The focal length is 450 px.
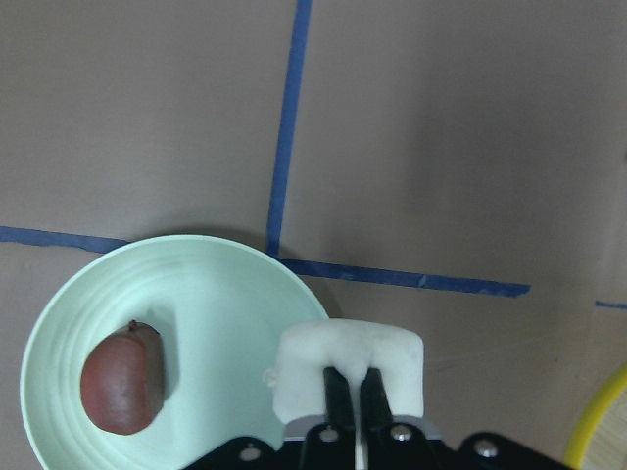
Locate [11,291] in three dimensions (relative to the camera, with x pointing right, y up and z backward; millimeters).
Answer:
(-200, -36, -297)

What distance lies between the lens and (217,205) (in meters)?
0.30

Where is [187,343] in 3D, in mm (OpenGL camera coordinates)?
(-86, -72, -306)

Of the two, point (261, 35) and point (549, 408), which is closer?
point (261, 35)

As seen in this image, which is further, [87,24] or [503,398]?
[503,398]

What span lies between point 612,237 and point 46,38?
406 millimetres

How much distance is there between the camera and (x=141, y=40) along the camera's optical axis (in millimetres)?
288

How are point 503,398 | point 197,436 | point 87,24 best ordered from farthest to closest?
point 503,398 → point 197,436 → point 87,24

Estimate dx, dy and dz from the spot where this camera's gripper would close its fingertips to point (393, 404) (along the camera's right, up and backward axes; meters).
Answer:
(0.015, -0.003, -0.003)

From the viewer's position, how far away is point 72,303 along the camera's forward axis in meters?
0.28

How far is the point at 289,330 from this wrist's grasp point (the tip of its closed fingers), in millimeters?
33

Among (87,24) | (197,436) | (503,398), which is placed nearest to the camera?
(87,24)

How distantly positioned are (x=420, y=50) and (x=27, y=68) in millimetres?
252

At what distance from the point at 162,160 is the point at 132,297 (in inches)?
3.61

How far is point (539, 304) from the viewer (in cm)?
32.8

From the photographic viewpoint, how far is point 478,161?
314 mm

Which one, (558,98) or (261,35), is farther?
(558,98)

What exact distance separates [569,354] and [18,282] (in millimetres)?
388

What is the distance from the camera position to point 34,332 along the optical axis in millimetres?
274

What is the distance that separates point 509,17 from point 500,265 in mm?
170

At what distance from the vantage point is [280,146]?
0.30 metres

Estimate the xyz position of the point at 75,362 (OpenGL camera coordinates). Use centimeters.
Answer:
(-15.7, -8.2, -29.6)

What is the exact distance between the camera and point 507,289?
1.066ft

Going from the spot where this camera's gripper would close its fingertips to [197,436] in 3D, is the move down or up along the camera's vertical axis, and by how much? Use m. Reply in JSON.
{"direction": "down", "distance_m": 0.080}

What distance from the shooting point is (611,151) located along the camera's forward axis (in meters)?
0.32

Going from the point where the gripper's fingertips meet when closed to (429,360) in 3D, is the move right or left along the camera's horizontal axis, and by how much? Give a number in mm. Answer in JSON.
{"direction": "right", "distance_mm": 69}

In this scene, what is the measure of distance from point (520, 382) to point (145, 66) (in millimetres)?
340
